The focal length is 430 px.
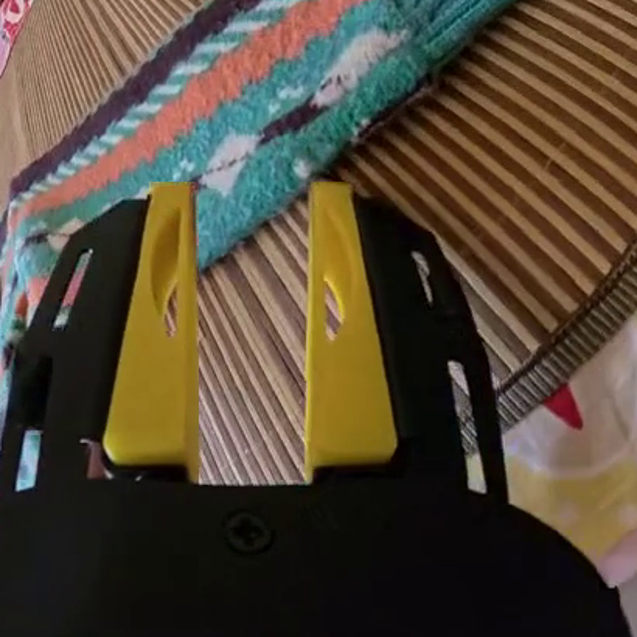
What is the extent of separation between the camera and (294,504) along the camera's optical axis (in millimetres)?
56

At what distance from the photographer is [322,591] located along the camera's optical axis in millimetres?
50

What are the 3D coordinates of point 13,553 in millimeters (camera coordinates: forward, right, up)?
(45, -36, -33)

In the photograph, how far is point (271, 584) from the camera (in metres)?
0.049

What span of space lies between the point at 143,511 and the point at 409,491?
35 millimetres

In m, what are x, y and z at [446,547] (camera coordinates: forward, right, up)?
(0.055, 0.017, -0.031)

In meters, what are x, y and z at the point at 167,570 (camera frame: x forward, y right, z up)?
(0.048, -0.017, -0.032)

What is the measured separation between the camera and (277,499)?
5.6 centimetres

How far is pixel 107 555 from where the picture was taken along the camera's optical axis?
0.156 ft

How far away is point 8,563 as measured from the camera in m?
0.044

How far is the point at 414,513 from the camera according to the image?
0.057 meters

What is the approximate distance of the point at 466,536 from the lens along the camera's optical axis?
56 mm

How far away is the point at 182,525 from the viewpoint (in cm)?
5.2
